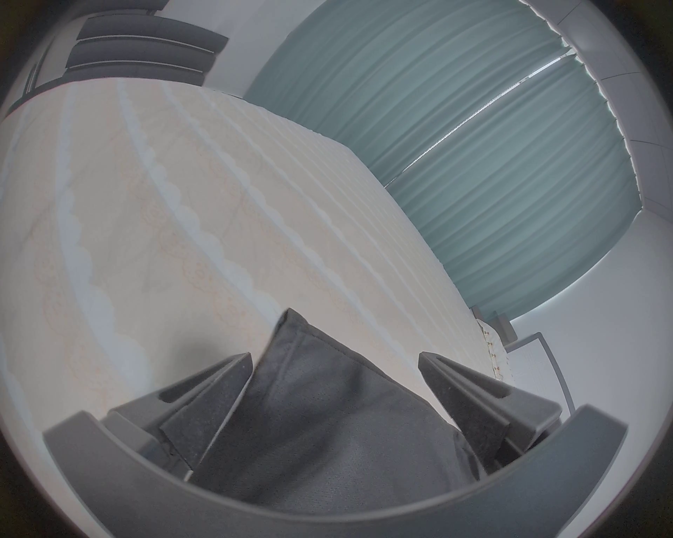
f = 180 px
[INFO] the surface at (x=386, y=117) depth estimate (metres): 1.034
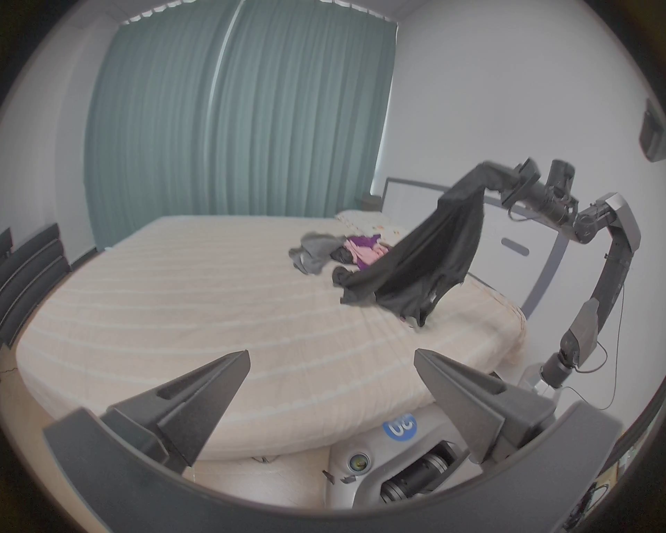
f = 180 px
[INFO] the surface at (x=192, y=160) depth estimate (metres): 1.229
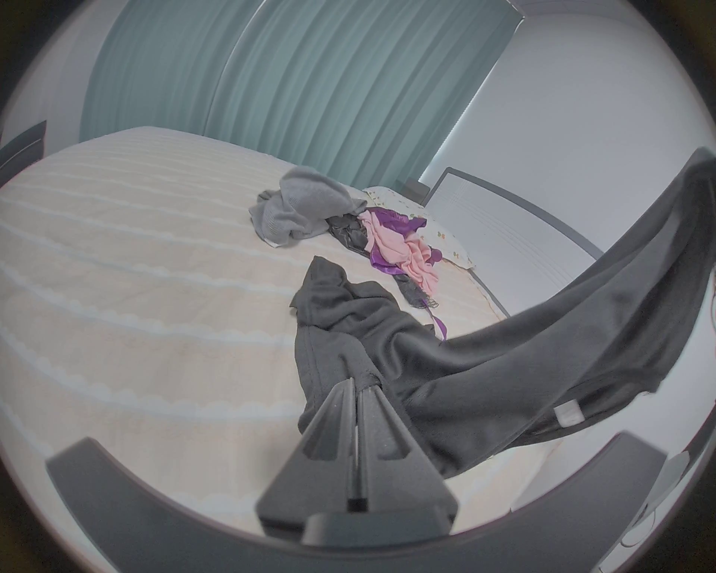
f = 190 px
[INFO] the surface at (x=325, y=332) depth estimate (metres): 0.206
